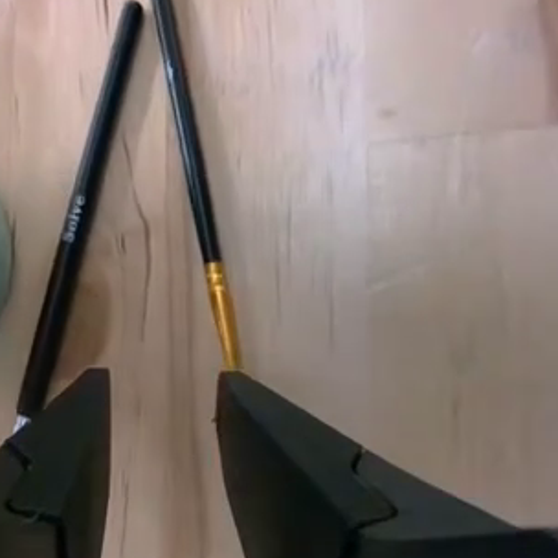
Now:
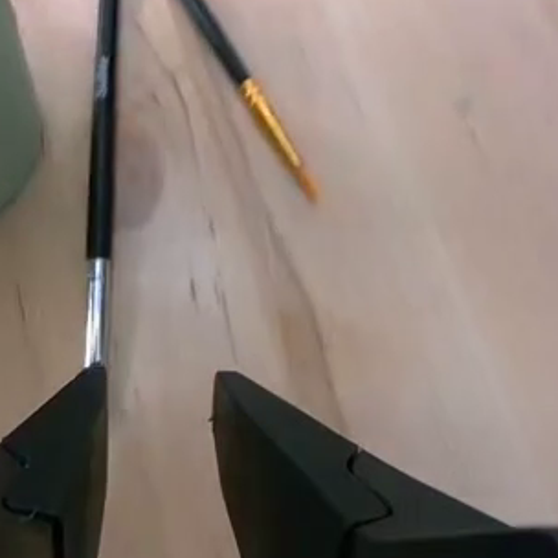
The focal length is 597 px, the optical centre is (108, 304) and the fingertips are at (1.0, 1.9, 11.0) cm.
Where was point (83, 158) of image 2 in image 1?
[39, 303]
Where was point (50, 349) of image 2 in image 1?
out of view
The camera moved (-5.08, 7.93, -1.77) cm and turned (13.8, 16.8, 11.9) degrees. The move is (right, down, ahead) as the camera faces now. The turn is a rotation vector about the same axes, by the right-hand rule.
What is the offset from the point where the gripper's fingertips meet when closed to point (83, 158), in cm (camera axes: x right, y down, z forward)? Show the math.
Match in image 1: (39, 303)
Lens distortion: small
Corrected for the turn = (39, 303) rotated by (-13.8, -16.8, -11.9) degrees = (-138, 492)
Parallax in y = 492 − 158 = 334 px
Pixels from centre = 492 − 304 = 188 px
Depth = (focal length × move down − pixels from centre × move ahead) / parallax = (597 × 7.93 − 188 × (-1.77)) / 334 = (4734.21 − (-332.76)) / 334 = 5066.97 / 334 = 15.2 cm
Right of the camera = (x − centre x) × depth / focal length = (83 − 108) × 15.2 / 597 = -0.6 cm
Down from the camera = (y − centre y) × depth / focal length = (158 − 304) × 15.2 / 597 = -3.7 cm
From the fingertips = (right, down, depth) − fingertips = (-0.6, -3.7, 15.2) − (1.0, 1.9, 11.0) = (-1.6, -5.6, 4.2) cm
Between the fingers? no
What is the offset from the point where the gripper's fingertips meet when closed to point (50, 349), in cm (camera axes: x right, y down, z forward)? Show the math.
Match in image 1: out of view, so can't triangulate
Depth ≈ 14.7 cm
Right of the camera = (x − centre x) × depth / focal length = (50 − 108) × 14.7 / 597 = -1.4 cm
Down from the camera = (y − centre y) × depth / focal length = (349 − 304) × 14.7 / 597 = 1.1 cm
From the fingertips = (right, down, depth) − fingertips = (-1.4, 1.1, 14.7) − (1.0, 1.9, 11.0) = (-2.4, -0.8, 3.7) cm
Between the fingers? no
